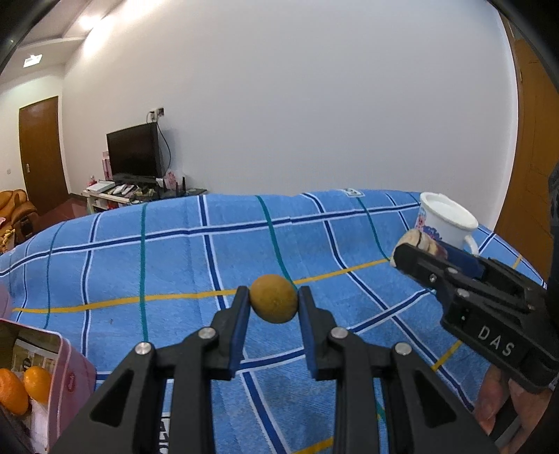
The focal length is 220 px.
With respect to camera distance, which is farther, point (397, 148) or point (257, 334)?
point (397, 148)

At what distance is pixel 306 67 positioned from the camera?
861 mm

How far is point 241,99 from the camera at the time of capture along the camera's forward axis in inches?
41.95

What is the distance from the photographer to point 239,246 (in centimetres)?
23.8

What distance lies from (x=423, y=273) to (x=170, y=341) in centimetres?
19.5

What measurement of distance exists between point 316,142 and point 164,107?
116.8cm

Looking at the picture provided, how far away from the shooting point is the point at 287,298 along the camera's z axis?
4.30 inches

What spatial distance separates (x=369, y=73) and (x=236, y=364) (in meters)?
1.24

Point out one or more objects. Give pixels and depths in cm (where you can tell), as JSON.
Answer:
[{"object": "pink tin box", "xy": [55, 385]}, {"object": "small round brown-yellow fruit", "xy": [273, 298], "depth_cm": 10.7}, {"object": "blue checked cloth", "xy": [174, 265], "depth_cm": 20.7}]

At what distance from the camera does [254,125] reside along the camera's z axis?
44.36 inches

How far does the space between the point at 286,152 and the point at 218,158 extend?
461 mm

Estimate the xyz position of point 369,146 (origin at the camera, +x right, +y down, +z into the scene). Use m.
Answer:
(0.502, -0.486, 0.972)

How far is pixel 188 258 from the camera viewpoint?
21.6cm

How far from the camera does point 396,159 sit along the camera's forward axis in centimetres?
94.4

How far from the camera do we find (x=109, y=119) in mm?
1448

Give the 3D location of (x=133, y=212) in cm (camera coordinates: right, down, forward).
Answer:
(-17.7, -3.4, 22.7)

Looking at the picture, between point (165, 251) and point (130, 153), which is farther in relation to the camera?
point (130, 153)

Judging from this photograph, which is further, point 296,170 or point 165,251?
point 296,170
